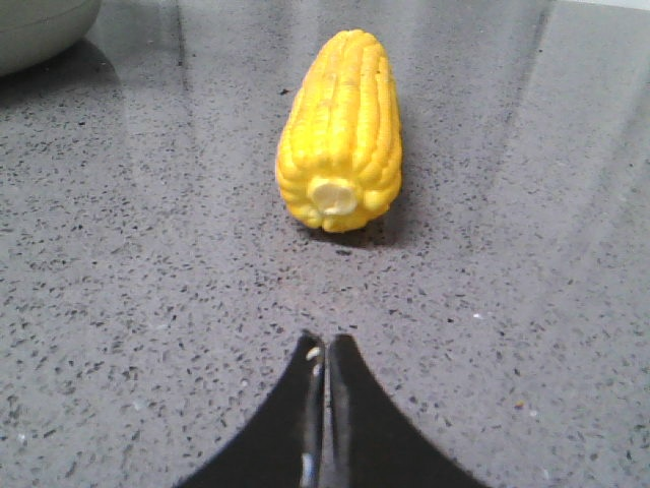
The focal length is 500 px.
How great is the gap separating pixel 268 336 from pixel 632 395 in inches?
4.64

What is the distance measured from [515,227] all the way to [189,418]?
159mm

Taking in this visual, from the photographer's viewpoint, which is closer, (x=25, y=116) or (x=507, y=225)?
(x=507, y=225)

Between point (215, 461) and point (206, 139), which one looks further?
point (206, 139)

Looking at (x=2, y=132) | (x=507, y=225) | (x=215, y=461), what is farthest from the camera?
(x=2, y=132)

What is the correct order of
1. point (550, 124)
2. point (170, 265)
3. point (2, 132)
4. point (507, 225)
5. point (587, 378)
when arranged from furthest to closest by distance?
point (550, 124) > point (2, 132) > point (507, 225) > point (170, 265) > point (587, 378)

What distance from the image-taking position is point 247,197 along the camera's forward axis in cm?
22.6

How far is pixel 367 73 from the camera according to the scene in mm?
230

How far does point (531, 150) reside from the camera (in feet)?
0.931

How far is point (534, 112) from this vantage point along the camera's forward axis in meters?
0.326

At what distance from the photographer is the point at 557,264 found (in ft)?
0.679

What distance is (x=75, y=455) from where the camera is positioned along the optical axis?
5.13 inches

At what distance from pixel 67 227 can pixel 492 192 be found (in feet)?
0.627

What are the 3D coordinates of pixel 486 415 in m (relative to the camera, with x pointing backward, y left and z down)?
(-0.149, -0.047, 0.054)

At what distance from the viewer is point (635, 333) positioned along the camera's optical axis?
0.591 feet

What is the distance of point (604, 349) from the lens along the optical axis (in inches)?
6.83

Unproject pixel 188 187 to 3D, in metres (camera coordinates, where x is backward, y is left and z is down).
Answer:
(-0.229, 0.065, -0.021)

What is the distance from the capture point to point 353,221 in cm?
19.6

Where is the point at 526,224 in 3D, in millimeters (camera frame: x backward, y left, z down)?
(-227, -90, -4)

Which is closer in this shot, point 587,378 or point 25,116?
point 587,378

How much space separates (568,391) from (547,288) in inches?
1.88

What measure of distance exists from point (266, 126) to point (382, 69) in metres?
0.073

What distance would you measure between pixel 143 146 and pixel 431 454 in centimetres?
22.8
